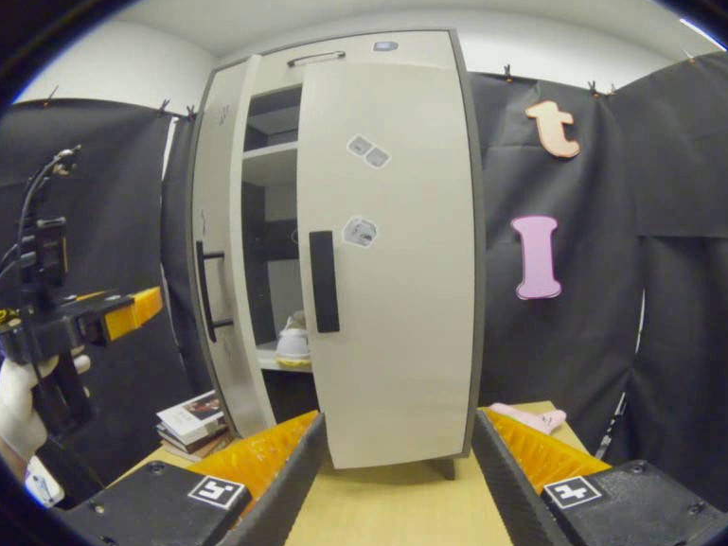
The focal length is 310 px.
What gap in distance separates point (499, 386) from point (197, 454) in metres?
0.997

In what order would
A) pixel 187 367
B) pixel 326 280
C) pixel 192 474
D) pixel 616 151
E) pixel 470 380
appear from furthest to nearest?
1. pixel 187 367
2. pixel 616 151
3. pixel 470 380
4. pixel 326 280
5. pixel 192 474

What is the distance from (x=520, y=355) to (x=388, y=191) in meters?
0.847

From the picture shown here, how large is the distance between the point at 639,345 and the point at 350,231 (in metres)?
1.157

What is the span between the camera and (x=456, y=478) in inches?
19.40

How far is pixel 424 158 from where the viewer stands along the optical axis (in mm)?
401

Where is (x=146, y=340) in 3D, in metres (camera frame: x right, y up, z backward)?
(-0.885, -0.272, -0.954)

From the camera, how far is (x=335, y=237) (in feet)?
1.305

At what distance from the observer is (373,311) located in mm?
417

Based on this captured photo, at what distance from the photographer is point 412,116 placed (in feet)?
1.284

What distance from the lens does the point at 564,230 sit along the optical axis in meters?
0.856

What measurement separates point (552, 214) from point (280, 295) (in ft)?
2.996

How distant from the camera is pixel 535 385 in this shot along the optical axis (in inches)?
35.46

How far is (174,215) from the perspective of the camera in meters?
1.083

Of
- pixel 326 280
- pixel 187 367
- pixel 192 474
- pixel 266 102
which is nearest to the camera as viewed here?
pixel 192 474

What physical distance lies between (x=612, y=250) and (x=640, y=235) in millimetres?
146

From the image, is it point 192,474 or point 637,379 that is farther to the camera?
point 637,379

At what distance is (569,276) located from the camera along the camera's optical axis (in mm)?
861

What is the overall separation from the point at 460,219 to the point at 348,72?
0.321 m

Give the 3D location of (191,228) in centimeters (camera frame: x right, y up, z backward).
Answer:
(-31.4, 9.8, -48.3)

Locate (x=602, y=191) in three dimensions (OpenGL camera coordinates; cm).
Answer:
(83.1, 36.0, -79.6)

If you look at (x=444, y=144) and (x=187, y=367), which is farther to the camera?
(x=187, y=367)

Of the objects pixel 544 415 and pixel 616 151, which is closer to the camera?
pixel 544 415
